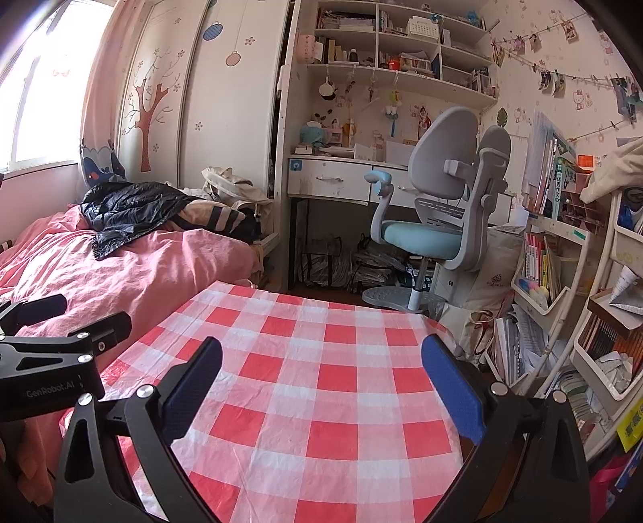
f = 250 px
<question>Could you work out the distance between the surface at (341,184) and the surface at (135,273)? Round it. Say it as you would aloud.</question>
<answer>Ninety-seven centimetres.</answer>
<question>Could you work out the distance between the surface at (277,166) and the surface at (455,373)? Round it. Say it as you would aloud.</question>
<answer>One hundred sixteen centimetres.</answer>
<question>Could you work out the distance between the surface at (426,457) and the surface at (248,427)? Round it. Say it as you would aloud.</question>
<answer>Twenty-one centimetres.</answer>
